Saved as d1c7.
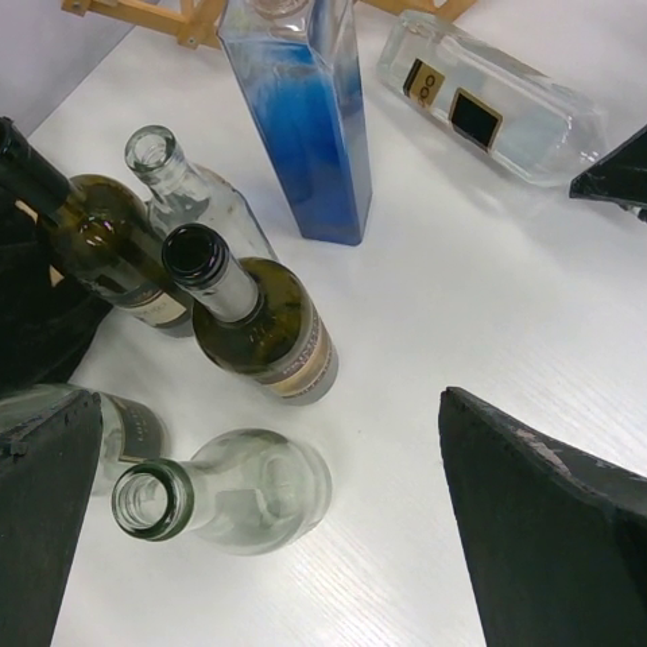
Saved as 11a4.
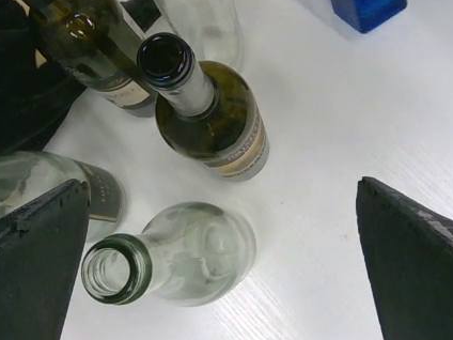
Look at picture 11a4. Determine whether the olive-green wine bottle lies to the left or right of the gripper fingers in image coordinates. Left
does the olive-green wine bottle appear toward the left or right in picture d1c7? Left
